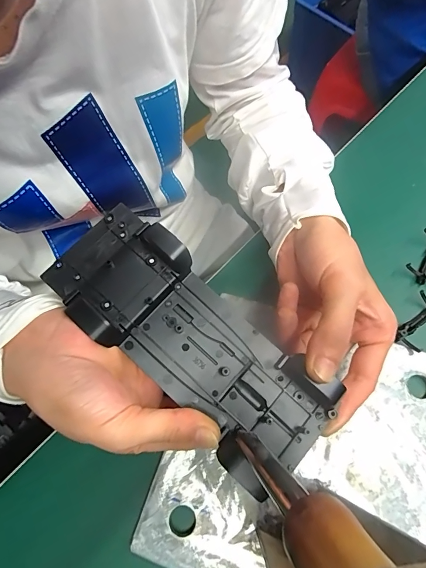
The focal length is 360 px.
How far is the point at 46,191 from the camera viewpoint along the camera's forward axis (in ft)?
0.826

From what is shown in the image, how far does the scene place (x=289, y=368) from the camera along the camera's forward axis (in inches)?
8.93

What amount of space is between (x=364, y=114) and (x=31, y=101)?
2.711 ft

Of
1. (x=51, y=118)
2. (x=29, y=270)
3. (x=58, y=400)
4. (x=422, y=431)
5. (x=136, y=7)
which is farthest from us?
(x=29, y=270)

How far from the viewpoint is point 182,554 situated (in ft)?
0.773

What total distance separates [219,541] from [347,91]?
3.072 feet

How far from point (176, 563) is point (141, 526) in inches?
1.25

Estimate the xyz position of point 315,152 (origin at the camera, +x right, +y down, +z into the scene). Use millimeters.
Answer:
(92, -118, 322)

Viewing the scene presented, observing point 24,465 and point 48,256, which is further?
point 48,256

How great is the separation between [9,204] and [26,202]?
0.010 metres

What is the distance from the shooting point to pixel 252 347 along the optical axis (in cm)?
23.1

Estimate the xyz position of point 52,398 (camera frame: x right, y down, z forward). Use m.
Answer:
(-0.084, 0.060, 0.187)

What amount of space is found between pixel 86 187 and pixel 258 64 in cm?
19.0

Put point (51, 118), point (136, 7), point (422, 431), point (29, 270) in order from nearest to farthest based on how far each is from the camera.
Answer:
point (136, 7), point (51, 118), point (422, 431), point (29, 270)

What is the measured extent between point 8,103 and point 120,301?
0.437 ft

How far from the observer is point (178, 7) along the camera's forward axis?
0.232m

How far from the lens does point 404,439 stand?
0.261 metres

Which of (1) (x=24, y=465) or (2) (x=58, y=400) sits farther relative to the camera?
(1) (x=24, y=465)

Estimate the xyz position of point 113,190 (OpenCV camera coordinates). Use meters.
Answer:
(-0.078, -0.074, 0.283)

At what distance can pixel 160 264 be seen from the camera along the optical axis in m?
0.234

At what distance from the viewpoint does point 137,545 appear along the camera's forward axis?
23.9 centimetres

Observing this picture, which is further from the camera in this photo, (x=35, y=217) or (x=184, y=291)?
(x=35, y=217)

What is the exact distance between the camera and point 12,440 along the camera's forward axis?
2.808 ft
